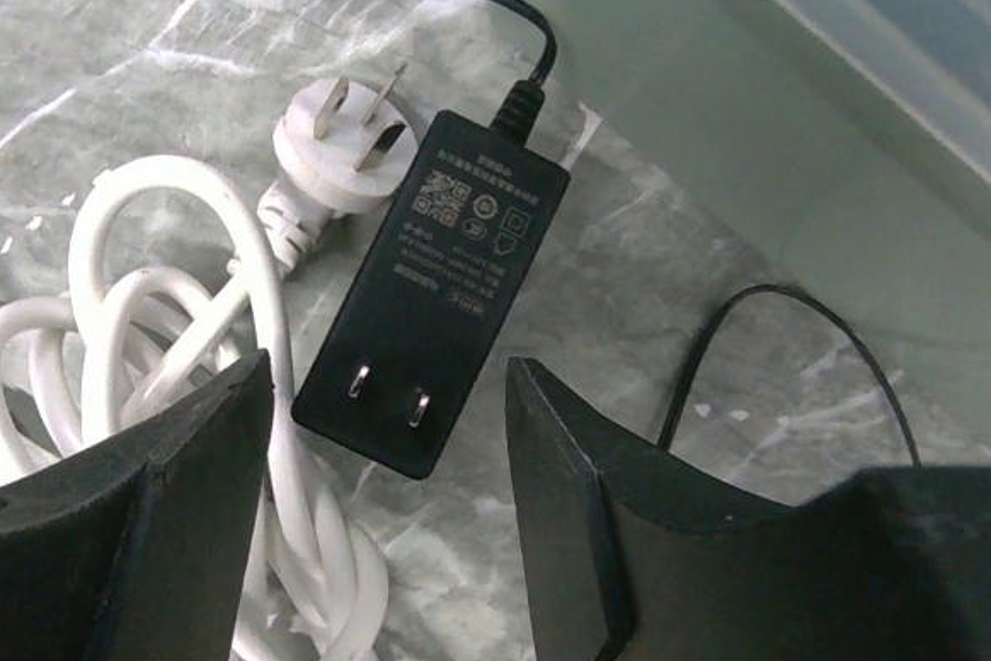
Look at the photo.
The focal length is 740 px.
right of the claw: the black plug at x=472, y=208? Reply YES or NO.
YES
